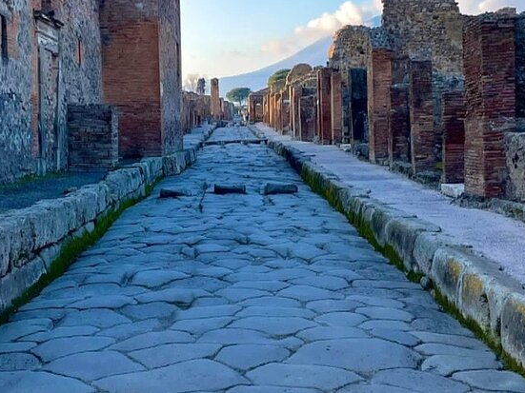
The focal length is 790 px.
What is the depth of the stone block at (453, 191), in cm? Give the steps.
Opposite edges: (440, 190), (464, 190)
Actual size ~ 26.3 cm
Size in the image = 464 - 440 = 24 px
Distance from the camera = focal length * actual size / size in the image = 790 * 26.3 / 24 = 865.7 cm
